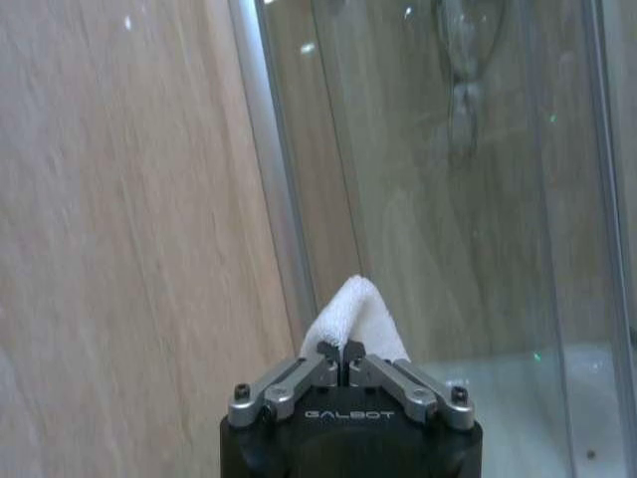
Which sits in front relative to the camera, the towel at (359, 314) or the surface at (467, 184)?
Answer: Measured from the camera, the closer of the towel at (359, 314) and the surface at (467, 184) is the towel at (359, 314).
